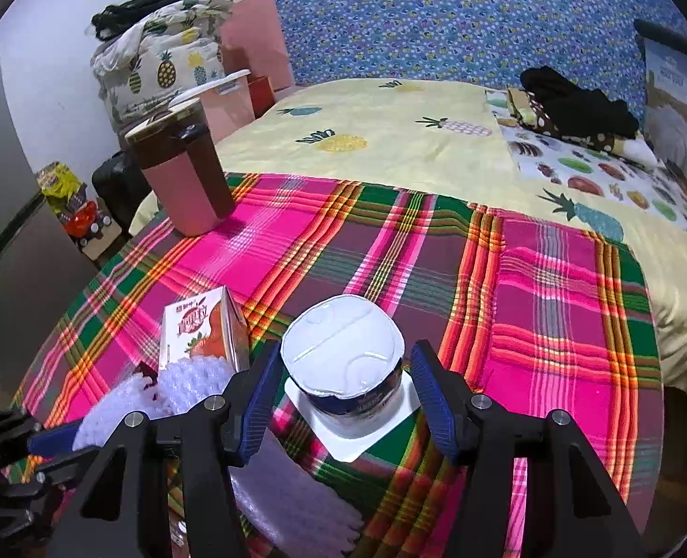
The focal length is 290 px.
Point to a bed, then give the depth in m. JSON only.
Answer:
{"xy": [374, 130], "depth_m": 0.612}

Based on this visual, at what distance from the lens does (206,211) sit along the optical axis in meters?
0.265

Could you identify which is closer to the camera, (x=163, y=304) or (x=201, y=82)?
(x=163, y=304)

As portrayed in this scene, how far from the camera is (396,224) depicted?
0.783ft

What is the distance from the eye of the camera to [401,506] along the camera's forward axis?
10.4cm

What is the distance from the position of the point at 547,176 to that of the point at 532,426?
1.736ft

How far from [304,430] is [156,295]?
187 mm

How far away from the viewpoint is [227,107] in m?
0.838

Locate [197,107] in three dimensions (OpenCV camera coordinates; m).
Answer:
(-0.135, -0.159, 0.205)

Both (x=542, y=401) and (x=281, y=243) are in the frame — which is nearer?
(x=542, y=401)

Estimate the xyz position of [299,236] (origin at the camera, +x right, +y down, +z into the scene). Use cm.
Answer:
(-3.9, -3.7, 24.9)

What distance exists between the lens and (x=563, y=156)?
1.561ft

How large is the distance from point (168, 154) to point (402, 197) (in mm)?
222

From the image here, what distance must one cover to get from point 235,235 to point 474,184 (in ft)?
1.195

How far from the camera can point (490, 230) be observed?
0.703ft

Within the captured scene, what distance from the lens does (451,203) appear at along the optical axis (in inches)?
9.41

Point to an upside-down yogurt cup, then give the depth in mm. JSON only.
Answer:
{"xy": [346, 358], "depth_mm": 104}

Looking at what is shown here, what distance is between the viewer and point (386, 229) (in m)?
0.238
